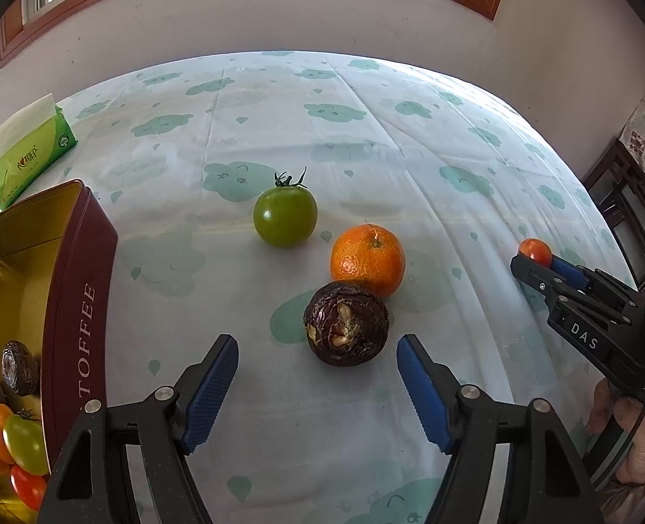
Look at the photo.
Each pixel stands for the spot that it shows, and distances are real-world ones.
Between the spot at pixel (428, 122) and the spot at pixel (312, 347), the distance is 30.7 cm.
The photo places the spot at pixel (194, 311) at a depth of 13.2 cm.
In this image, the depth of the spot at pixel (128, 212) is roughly 15.9 cm.
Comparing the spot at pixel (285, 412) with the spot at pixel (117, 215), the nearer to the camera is the spot at pixel (285, 412).
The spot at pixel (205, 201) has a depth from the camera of 17.2 cm.
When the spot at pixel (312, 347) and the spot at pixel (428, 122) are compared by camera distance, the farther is the spot at pixel (428, 122).
